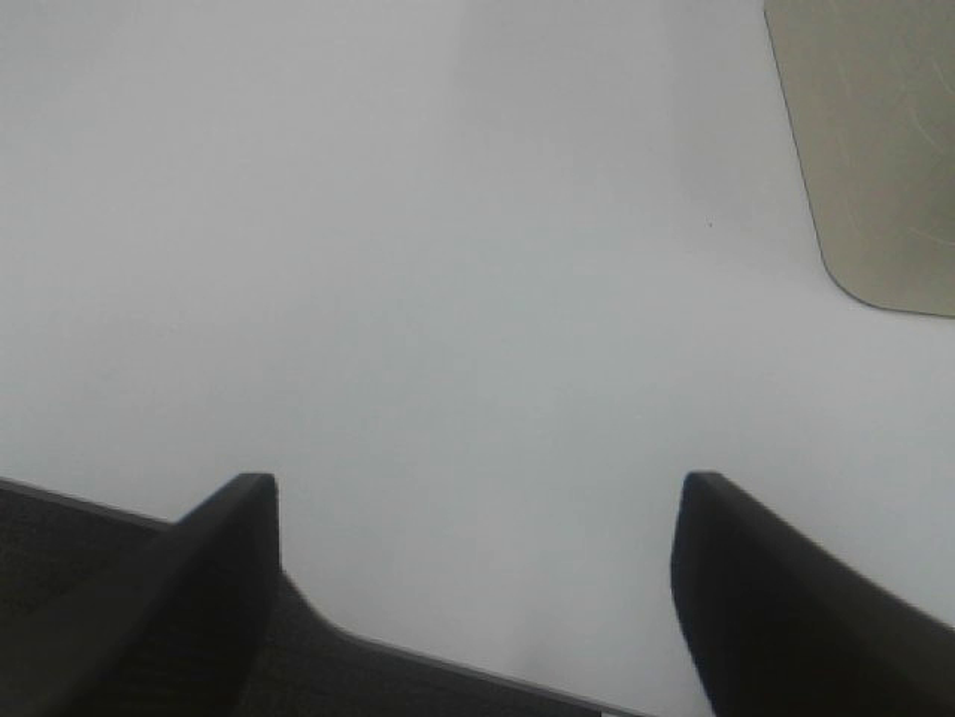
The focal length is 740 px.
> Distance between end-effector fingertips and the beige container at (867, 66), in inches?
roughly 15.5 inches
